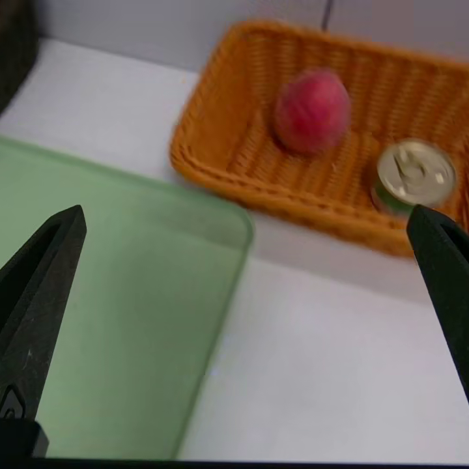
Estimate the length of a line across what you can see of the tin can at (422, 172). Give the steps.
Physical span ≈ 7.0 cm
Endpoints: (372, 187), (452, 164)
Span in pixels = √((452 - 372)² + (187 - 164)²) = 83 px
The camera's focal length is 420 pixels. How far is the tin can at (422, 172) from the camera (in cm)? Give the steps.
Depth = focal length × physical span / span in pixels = 420 × 7.0 / 83 = 35.4 cm
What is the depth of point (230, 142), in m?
0.423
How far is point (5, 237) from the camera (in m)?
0.401
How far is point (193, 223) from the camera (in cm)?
40.5
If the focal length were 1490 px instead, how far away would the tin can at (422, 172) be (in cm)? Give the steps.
Depth = focal length × physical span / span in pixels = 1490 × 7.0 / 83 = 125.7 cm
